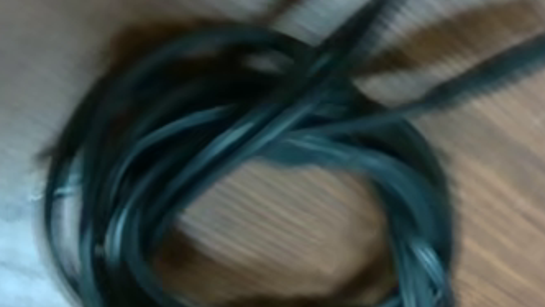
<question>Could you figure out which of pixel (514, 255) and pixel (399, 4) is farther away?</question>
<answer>pixel (514, 255)</answer>
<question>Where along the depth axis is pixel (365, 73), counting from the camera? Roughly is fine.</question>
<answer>15 cm</answer>
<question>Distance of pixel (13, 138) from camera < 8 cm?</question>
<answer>no</answer>
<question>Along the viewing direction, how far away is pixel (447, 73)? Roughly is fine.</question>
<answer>15 cm</answer>
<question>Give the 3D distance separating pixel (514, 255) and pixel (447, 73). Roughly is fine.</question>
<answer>7 cm</answer>
